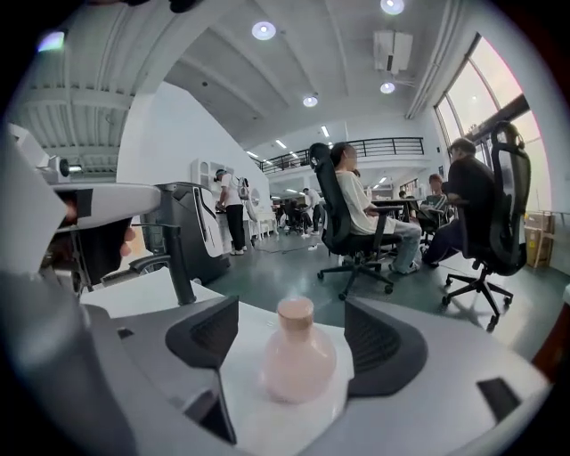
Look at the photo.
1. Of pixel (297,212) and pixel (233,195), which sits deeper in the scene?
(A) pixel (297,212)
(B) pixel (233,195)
A
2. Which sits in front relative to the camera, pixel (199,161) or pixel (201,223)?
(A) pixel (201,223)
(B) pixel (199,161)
A
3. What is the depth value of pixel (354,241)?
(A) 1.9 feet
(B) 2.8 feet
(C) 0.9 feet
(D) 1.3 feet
B
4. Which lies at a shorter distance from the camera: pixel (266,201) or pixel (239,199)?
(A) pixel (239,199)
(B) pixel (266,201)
A
